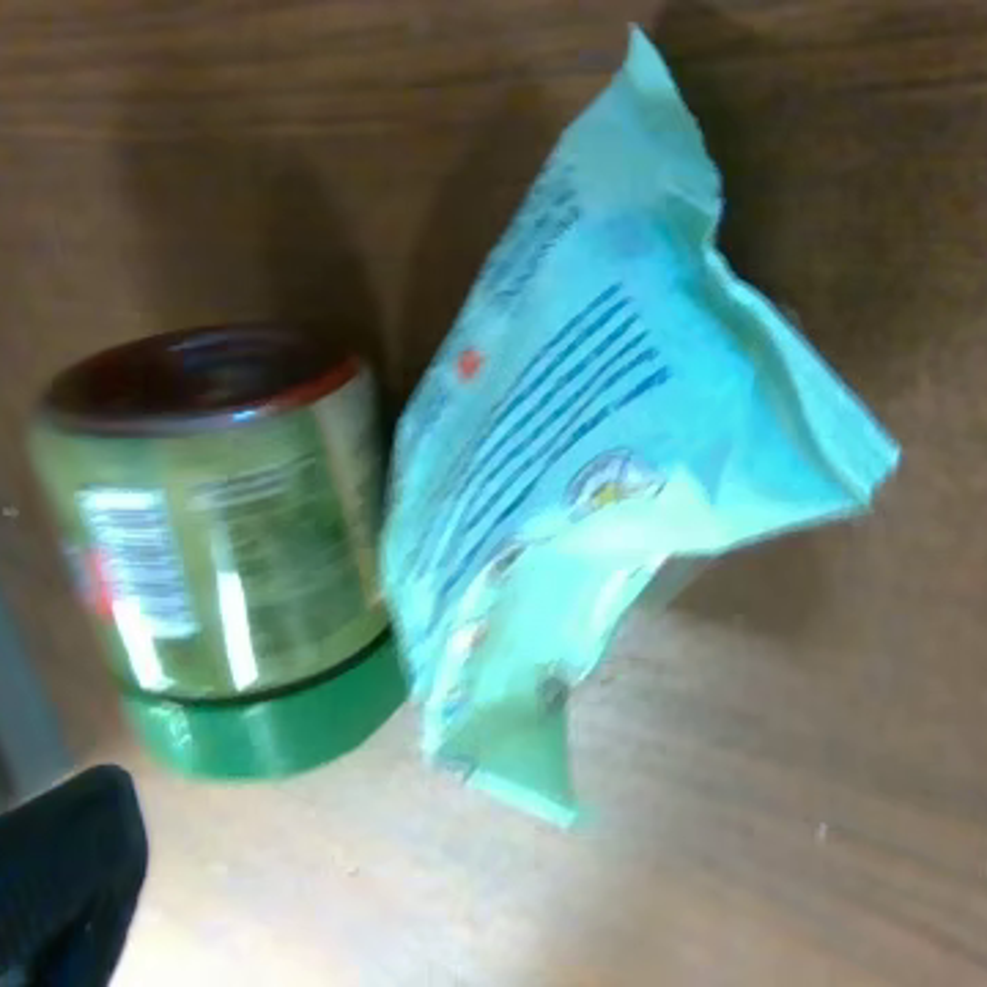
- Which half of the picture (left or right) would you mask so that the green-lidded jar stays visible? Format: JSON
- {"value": "right"}
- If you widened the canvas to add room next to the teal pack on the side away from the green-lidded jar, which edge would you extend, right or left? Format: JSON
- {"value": "right"}
